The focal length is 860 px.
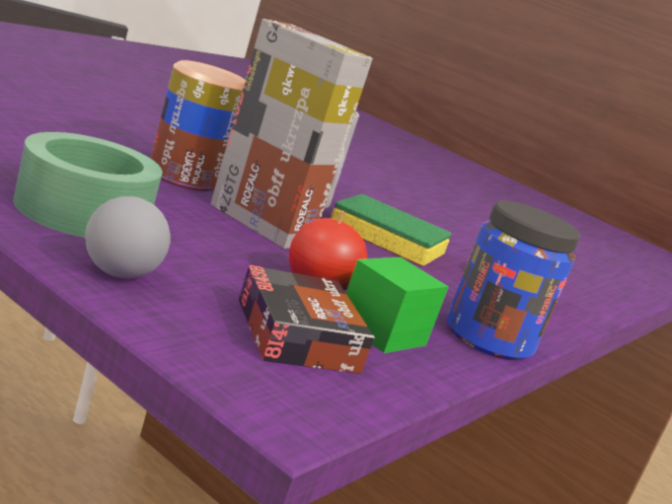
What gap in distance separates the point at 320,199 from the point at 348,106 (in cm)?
8.8

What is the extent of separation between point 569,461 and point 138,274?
100.3 cm

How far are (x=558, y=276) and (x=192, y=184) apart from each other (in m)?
0.363

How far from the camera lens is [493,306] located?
2.186 feet

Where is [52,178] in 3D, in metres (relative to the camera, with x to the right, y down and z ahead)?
(-0.207, -0.054, 0.638)

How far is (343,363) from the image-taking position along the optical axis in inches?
22.60

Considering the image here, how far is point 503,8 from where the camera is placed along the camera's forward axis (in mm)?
1400

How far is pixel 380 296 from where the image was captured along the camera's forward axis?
62.5 cm

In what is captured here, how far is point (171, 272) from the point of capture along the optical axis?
64.1 centimetres

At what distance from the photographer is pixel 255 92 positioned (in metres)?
0.769

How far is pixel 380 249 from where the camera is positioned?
0.850 m

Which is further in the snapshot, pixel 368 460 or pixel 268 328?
pixel 268 328

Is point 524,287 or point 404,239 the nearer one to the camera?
point 524,287

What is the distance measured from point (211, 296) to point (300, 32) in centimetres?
26.2

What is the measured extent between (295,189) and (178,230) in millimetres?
106

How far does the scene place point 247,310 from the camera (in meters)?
0.607

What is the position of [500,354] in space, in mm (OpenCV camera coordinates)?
(129, 81, 676)

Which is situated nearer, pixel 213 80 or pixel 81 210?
pixel 81 210

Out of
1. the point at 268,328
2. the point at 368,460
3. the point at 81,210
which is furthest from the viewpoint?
the point at 81,210

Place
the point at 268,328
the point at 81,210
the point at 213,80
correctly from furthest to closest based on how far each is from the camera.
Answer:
the point at 213,80 > the point at 81,210 > the point at 268,328

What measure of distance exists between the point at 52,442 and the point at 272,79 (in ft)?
4.629

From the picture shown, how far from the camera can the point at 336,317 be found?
1.912 ft

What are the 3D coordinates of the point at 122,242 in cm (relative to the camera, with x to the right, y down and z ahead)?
(-14.1, -0.7, 57.5)
